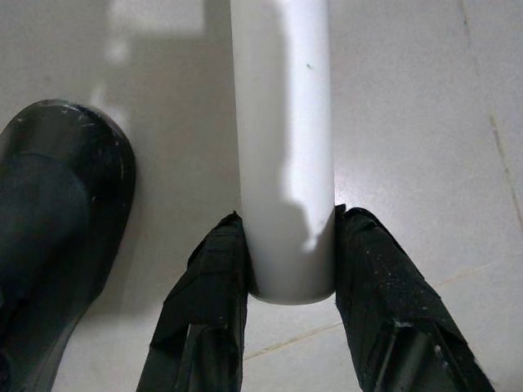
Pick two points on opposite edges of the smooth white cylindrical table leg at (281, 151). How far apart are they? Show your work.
True span: about 2.5 cm
Endpoints: (238, 153), (331, 150)
Span in pixels = sqrt((331 - 238)^2 + (153 - 150)^2) = 93 px
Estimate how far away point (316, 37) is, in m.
0.085
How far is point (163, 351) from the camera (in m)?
0.061
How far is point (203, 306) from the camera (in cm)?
6.5
